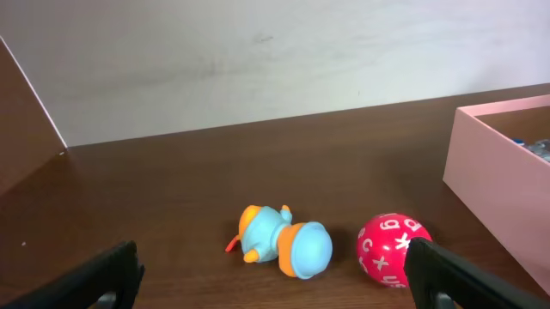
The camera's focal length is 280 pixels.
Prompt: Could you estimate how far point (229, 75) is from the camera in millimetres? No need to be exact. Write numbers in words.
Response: five hundred eighty-one millimetres

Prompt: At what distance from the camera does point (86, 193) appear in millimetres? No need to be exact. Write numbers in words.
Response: four hundred seventy-five millimetres

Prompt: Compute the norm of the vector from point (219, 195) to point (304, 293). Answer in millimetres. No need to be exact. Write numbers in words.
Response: two hundred millimetres

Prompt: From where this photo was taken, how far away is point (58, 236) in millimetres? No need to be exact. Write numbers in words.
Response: three hundred eighty-seven millimetres

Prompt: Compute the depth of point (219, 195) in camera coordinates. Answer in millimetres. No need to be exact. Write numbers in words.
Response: four hundred thirteen millimetres

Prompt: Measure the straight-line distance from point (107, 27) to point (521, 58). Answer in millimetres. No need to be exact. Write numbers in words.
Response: eight hundred twenty-two millimetres

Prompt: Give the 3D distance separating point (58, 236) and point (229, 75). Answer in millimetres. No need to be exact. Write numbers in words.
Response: three hundred ninety-nine millimetres

